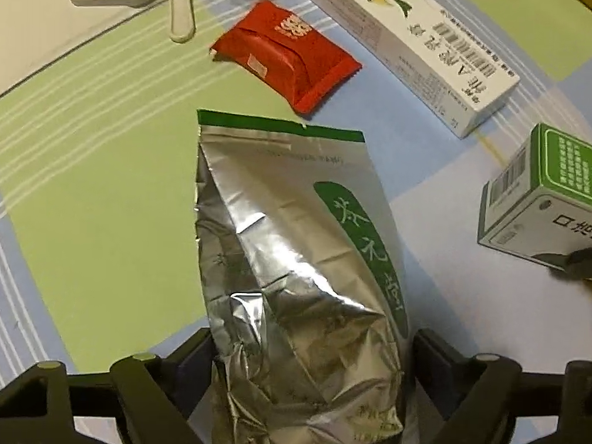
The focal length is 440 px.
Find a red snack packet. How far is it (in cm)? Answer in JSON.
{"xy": [286, 55], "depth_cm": 19.5}
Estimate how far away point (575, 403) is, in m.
0.073
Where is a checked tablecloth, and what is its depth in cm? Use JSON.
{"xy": [34, 185], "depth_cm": 18.3}
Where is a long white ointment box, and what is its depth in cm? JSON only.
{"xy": [409, 37], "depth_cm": 19.3}
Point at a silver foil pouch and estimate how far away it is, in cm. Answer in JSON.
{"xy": [294, 266], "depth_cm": 12.2}
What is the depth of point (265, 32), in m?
0.196
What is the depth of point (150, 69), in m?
0.207
